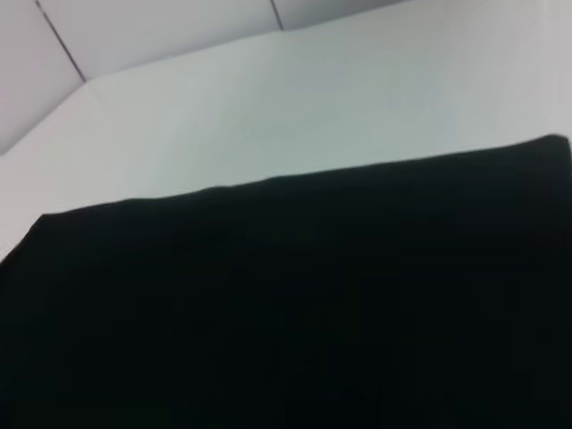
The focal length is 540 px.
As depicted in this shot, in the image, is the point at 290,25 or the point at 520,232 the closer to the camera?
the point at 520,232

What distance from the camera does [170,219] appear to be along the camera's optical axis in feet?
1.64

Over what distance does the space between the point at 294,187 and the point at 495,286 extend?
0.20 meters

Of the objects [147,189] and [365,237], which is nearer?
[365,237]

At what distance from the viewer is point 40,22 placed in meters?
0.88

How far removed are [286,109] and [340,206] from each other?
0.22 meters

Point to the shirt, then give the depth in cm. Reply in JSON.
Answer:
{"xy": [287, 312], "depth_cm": 35.0}

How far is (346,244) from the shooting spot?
384 mm

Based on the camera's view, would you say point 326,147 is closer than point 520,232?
No

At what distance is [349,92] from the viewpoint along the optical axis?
589 mm

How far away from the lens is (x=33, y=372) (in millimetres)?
391

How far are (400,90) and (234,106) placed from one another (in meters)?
0.21

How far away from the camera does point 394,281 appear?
1.115 feet

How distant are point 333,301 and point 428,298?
0.06 meters

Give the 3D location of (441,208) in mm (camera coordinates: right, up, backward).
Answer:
(105, 5, -379)

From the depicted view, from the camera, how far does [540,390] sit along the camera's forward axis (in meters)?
0.26

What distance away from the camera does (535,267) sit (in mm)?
312

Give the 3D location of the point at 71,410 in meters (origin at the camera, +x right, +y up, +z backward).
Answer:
(-0.140, -0.124, -0.347)
